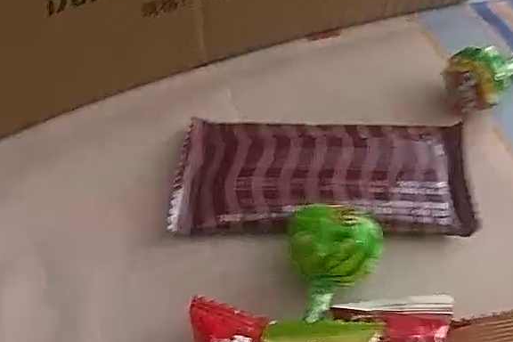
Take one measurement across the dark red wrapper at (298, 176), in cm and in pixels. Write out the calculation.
Real size ≈ 9.4 cm
Opposite edges: (175, 176), (465, 178)
Apparent size = √((465 − 175)² + (178 − 176)²) = 290 px
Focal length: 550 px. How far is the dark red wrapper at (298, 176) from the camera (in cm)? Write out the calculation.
Distance = focal length × real size ÷ apparent size = 550 × 9.4 ÷ 290 = 17.8 cm
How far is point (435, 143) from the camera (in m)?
0.179
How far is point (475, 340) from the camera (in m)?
0.132
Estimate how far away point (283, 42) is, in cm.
21.0
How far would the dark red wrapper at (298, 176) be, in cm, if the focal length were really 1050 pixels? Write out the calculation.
Distance = focal length × real size ÷ apparent size = 1050 × 9.4 ÷ 290 = 34.0 cm
